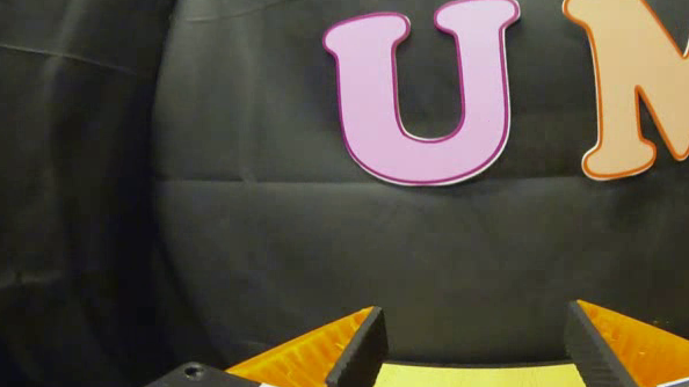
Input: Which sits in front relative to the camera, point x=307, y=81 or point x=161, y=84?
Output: point x=307, y=81
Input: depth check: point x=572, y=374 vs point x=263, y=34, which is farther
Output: point x=263, y=34
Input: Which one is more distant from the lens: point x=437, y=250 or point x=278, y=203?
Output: point x=278, y=203
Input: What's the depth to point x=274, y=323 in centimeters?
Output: 62.4 cm
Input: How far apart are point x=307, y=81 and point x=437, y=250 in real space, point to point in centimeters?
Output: 35.9 cm
